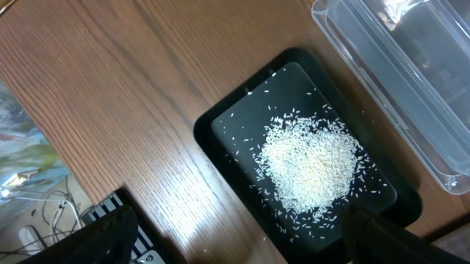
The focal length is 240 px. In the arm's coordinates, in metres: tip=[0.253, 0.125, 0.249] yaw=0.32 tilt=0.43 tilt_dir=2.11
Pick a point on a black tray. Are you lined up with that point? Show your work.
Black tray: at (229, 127)
Spot straight below the gripper: (252, 148)
Gap right in the image: about -0.035 m
Gap up in the image: about 0.031 m
Image right, in the arm's axes = (cos(yaw), sin(yaw)) = (cos(0.32), sin(0.32)) = (0.949, 0.315)
Image up, in the arm's axes = (-sin(yaw), cos(yaw)) = (-0.315, 0.949)
Move = gap right * image right + gap up * image up = -0.035 * (0.949, 0.315) + 0.031 * (-0.315, 0.949) = (-0.043, 0.018) m
Goal = tip + move = (0.253, 0.125) + (-0.043, 0.018) = (0.210, 0.143) m
Length of the move = sqrt((-0.043)^2 + 0.018^2) = 0.047 m
Lined up (within 0.02 m)? 0.047 >= 0.02, so no
